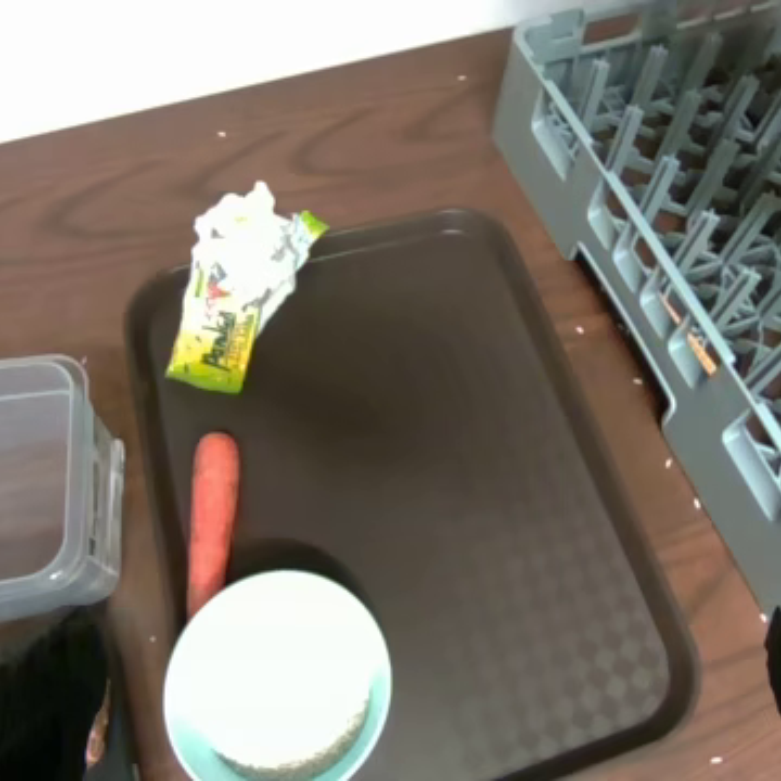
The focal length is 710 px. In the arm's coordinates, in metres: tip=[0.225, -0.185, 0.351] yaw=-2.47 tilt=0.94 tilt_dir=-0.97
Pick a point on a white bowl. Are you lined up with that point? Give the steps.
White bowl: at (283, 599)
Where the gripper would land, going straight down: (382, 726)
Offset right in the image: about -0.059 m
Offset up in the image: about 0.065 m
Image right, in the arm's axes = (cos(yaw), sin(yaw)) = (cos(-2.47), sin(-2.47)) = (-0.783, -0.622)
Image up, in the arm's axes = (-sin(yaw), cos(yaw)) = (0.622, -0.783)
Move = offset right * image right + offset up * image up = -0.059 * (-0.783, -0.622) + 0.065 * (0.622, -0.783) = (0.087, -0.014) m
Goal = tip + move = (0.225, -0.185) + (0.087, -0.014) = (0.312, -0.199) m
Distance to move = sqrt(0.087^2 + (-0.014)^2) = 0.088 m
Lined up (within 0.02 m)? 0.088 >= 0.02, so no
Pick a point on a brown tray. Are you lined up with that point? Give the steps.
Brown tray: at (430, 489)
Where the gripper would land, going straight down: (382, 726)
Offset right in the image: about 0.027 m
Offset up in the image: about 0.148 m
Image right, in the arm's axes = (cos(yaw), sin(yaw)) = (cos(-2.47), sin(-2.47)) = (-0.783, -0.622)
Image up, in the arm's axes = (-sin(yaw), cos(yaw)) = (0.622, -0.783)
Move = offset right * image right + offset up * image up = 0.027 * (-0.783, -0.622) + 0.148 * (0.622, -0.783) = (0.071, -0.133) m
Goal = tip + move = (0.225, -0.185) + (0.071, -0.133) = (0.296, -0.318) m
Distance to move = sqrt(0.071^2 + (-0.133)^2) = 0.151 m
Lined up (within 0.02 m)? 0.151 >= 0.02, so no
